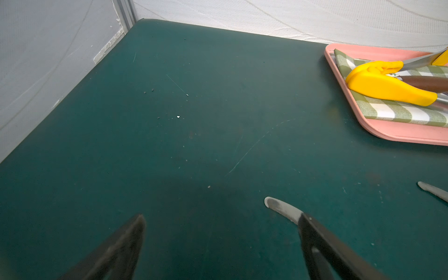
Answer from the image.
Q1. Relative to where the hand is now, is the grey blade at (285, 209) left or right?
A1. right

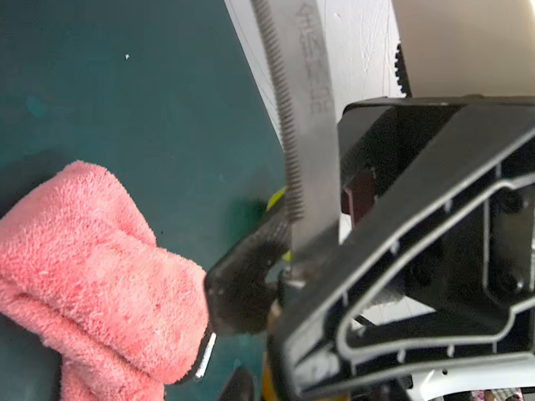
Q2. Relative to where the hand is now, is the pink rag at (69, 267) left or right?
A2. left

